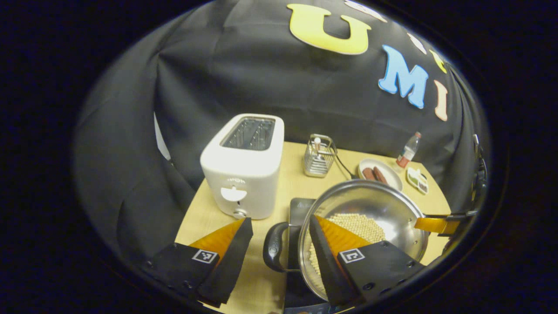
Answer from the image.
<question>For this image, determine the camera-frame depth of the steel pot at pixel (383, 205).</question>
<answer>24 centimeters</answer>
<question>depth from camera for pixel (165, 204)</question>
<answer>29 centimeters</answer>
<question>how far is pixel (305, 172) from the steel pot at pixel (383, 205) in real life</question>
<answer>26 centimeters</answer>
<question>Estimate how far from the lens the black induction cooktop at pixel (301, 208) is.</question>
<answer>27 centimeters</answer>
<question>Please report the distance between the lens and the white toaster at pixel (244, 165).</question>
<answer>18 centimeters</answer>
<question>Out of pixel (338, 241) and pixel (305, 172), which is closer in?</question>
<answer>Pixel (338, 241)</answer>
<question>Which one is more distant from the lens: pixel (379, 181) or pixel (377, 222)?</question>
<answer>Pixel (379, 181)</answer>
